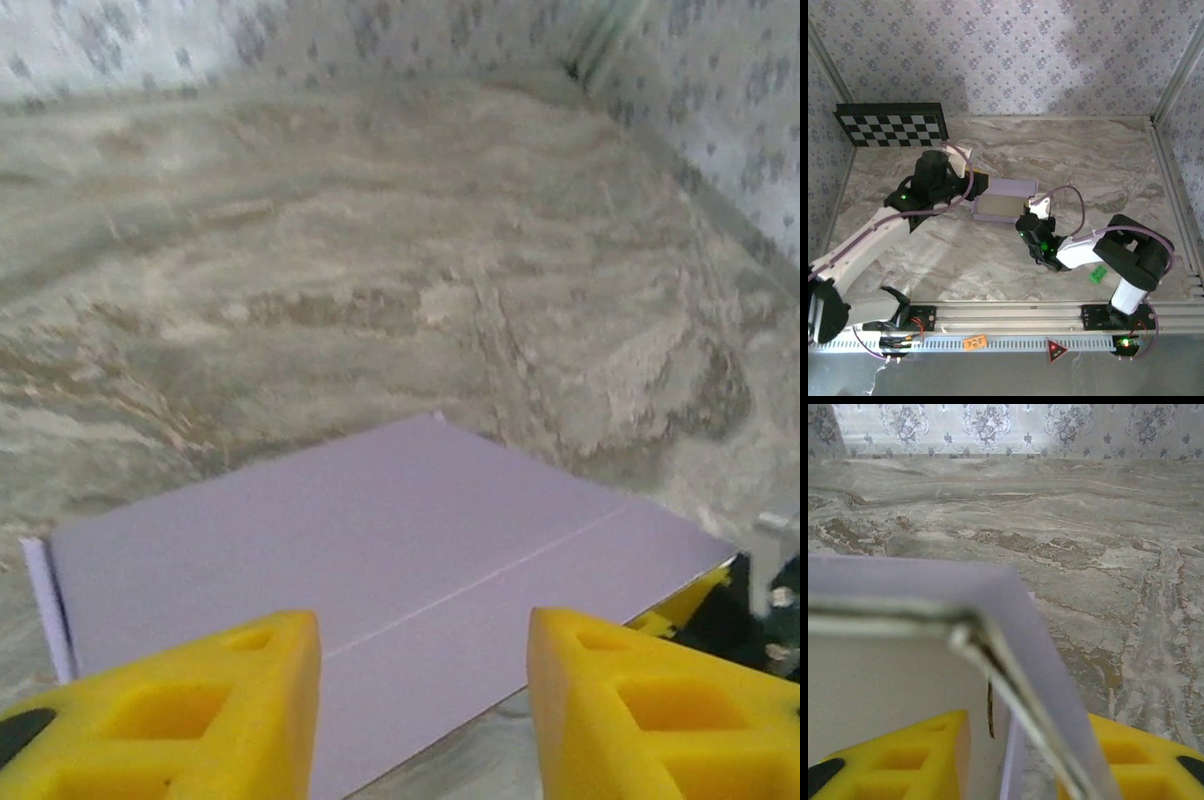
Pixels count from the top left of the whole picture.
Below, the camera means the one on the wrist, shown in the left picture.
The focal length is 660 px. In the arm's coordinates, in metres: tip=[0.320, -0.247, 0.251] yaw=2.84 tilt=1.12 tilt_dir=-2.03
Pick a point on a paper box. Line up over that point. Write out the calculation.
Paper box: at (372, 534)
Going straight down, the gripper lands at: (316, 744)
Gap right in the picture ≈ 0.023 m
Gap up in the picture ≈ 0.081 m
Picture right, in the arm's axes = (cos(yaw), sin(yaw)) = (cos(2.84), sin(2.84)) = (-0.955, 0.297)
Picture up, in the arm's axes = (-sin(yaw), cos(yaw)) = (-0.297, -0.955)
Move = gap right × picture right + gap up × picture up = 0.023 × (-0.955, 0.297) + 0.081 × (-0.297, -0.955) = (-0.046, -0.071) m
Goal = tip + move = (0.320, -0.247) + (-0.046, -0.071) = (0.274, -0.318) m
Distance to move = √((-0.046)² + (-0.071)²) = 0.085 m
Lined up before moving (within 0.02 m)? 0.085 ≥ 0.02, so no
